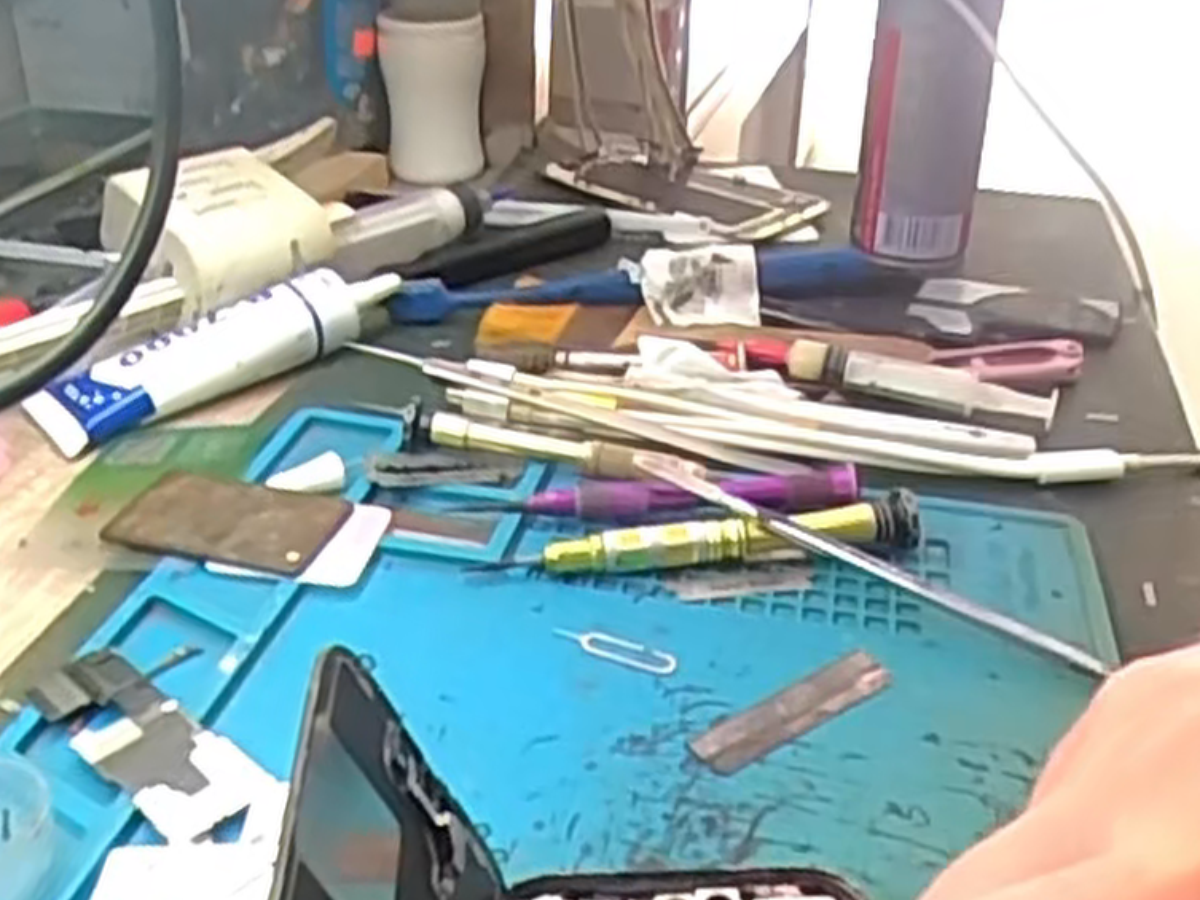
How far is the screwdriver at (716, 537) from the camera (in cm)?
34.7
